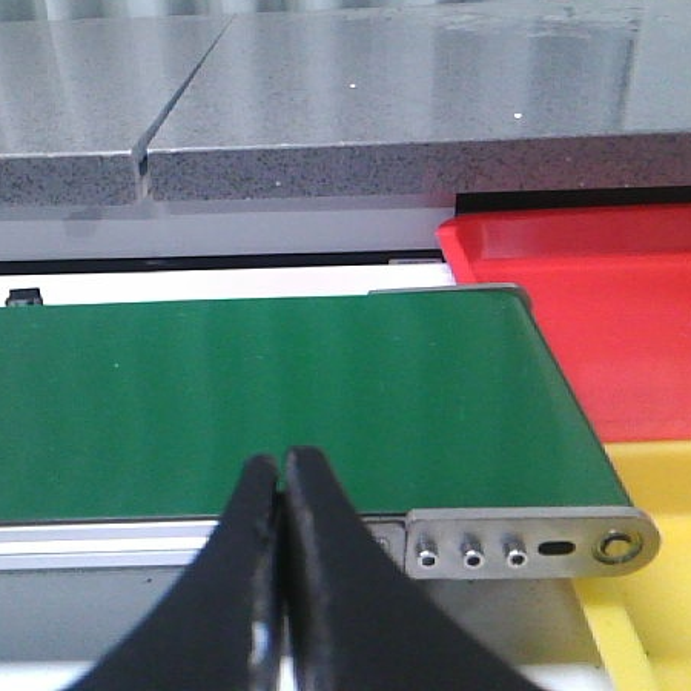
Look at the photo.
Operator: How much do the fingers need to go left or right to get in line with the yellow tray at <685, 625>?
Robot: 14.9 cm right
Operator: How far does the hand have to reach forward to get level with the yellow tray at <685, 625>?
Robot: Around 12.9 cm
